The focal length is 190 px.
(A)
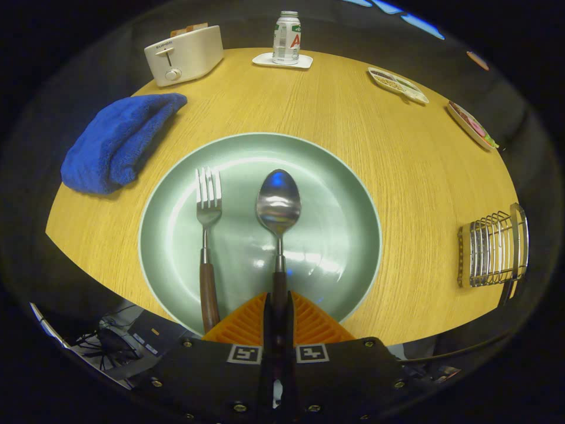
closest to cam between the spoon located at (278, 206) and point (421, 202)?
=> The spoon located at (278, 206).
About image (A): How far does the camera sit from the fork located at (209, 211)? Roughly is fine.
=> 6 in.
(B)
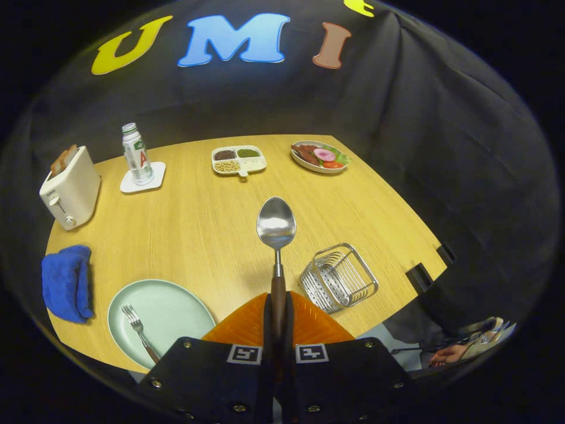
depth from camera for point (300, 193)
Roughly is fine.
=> 20 in.
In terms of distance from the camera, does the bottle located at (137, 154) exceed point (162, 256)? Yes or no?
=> Yes.
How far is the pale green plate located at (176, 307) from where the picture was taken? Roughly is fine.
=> 9 in.
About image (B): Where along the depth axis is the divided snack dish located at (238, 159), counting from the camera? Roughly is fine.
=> 22 in.
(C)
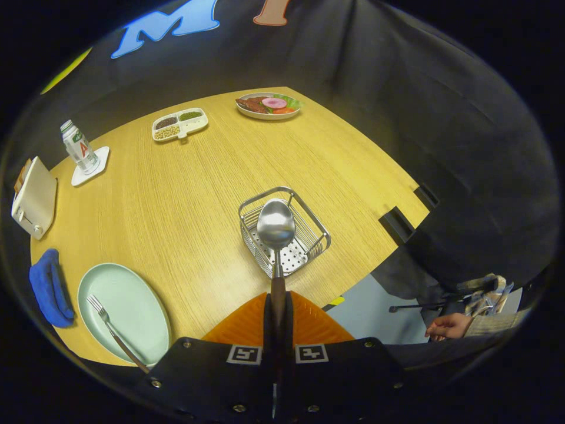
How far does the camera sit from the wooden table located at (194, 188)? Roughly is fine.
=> 13 in.
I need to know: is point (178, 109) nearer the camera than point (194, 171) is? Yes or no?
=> No.
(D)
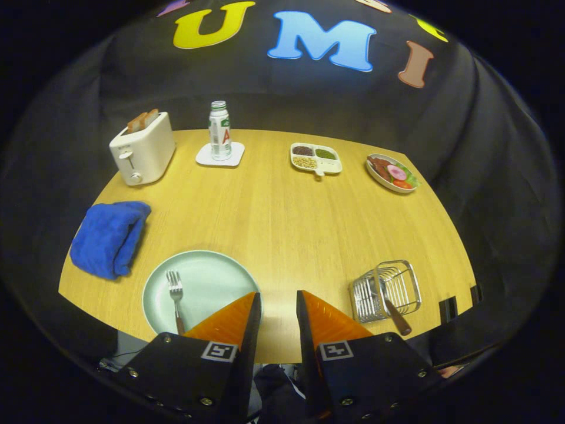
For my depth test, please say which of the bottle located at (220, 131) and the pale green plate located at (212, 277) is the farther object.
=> The bottle.
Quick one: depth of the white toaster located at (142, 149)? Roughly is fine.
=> 12 in.
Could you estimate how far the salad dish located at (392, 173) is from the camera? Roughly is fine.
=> 21 in.
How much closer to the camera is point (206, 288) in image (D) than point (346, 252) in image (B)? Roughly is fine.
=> 4 in.
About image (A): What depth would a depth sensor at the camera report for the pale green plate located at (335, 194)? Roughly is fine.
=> 7 in.
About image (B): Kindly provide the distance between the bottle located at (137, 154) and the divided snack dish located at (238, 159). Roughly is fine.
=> 12 in.
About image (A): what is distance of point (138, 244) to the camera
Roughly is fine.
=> 5 in.
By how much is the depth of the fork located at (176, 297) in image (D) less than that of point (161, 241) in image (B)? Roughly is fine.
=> 3 in.
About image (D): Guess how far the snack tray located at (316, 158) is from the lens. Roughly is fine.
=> 22 in.
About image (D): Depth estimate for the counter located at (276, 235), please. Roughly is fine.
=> 15 in.
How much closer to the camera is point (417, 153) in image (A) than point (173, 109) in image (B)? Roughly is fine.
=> 10 in.
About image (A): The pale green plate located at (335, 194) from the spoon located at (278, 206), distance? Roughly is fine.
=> 2 in.
